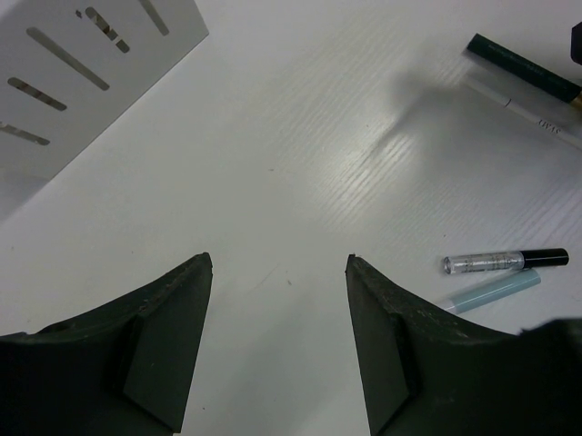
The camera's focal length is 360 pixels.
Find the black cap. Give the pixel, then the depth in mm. x=546, y=258, 271 mm
